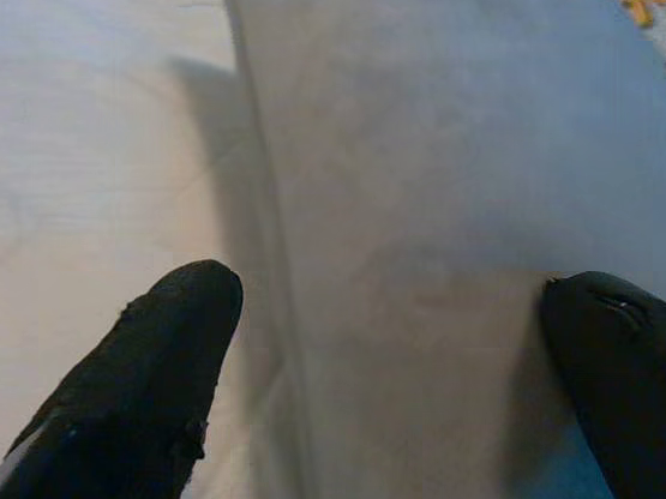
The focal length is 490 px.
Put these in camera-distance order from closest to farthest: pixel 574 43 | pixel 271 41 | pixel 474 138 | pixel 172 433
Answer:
1. pixel 172 433
2. pixel 474 138
3. pixel 574 43
4. pixel 271 41

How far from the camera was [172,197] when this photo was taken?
0.261 meters

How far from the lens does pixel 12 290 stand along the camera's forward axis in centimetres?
21.0

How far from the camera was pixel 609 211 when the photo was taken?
0.114m

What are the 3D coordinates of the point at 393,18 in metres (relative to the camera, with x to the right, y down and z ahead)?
(0.018, -0.069, 0.146)

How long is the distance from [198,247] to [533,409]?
19.2cm

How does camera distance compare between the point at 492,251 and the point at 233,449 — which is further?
the point at 233,449

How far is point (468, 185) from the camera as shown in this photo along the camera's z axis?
11.4cm

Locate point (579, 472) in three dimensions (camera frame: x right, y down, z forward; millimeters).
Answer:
(43, 39, 85)

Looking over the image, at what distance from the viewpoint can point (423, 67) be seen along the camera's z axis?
134mm

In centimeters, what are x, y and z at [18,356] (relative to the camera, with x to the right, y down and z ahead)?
(-12.3, 4.2, 19.6)

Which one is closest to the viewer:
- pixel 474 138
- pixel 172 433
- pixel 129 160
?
pixel 172 433

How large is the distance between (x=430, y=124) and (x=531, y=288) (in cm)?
4.9

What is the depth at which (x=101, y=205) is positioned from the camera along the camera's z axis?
0.246 m

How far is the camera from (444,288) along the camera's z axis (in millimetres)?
105

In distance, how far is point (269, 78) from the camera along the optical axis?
0.563 ft

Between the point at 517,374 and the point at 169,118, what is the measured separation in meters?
0.260

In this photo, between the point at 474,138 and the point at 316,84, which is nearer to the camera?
the point at 474,138

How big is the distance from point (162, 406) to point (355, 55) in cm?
11.3

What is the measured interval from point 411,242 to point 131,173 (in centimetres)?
19.8

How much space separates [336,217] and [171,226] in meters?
0.148

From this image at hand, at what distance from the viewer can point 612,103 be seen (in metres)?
0.135
